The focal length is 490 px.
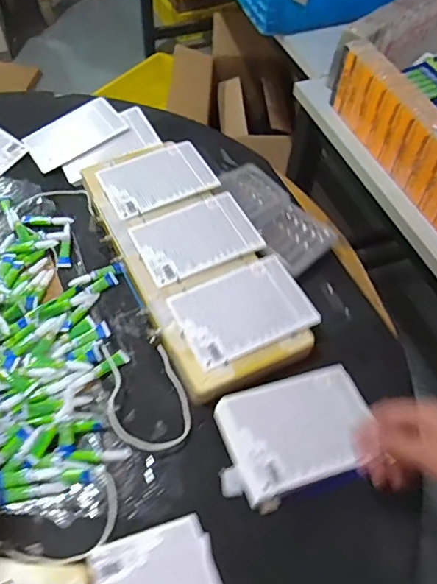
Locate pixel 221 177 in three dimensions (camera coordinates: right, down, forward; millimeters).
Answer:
(2, -191, 829)

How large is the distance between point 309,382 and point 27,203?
0.511m

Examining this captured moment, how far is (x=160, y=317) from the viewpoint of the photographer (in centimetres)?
63.9

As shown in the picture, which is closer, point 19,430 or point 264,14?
point 19,430

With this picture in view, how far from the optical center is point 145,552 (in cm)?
50.3

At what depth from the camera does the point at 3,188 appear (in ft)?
2.595

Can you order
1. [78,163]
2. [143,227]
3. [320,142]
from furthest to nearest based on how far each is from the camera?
[320,142]
[78,163]
[143,227]

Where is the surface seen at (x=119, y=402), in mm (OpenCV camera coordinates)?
(-124, 137, 606)

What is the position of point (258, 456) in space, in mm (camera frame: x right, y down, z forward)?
(43, 181, 551)

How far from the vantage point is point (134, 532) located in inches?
20.35

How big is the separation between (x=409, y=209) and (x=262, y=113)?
1.035 m

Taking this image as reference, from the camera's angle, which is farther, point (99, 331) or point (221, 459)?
point (99, 331)

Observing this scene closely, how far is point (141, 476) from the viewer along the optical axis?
21.84 inches

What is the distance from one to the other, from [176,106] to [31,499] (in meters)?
1.297

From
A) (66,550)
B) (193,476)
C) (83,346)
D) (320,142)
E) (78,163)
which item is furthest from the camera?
(320,142)

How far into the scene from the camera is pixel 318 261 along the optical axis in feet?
2.450

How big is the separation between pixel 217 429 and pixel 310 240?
319mm

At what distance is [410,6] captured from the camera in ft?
3.161

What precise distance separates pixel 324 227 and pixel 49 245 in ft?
1.360

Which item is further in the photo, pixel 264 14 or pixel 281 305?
pixel 264 14

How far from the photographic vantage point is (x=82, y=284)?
68.6 cm

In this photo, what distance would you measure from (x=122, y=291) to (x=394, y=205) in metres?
0.456

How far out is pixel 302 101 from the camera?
990 millimetres
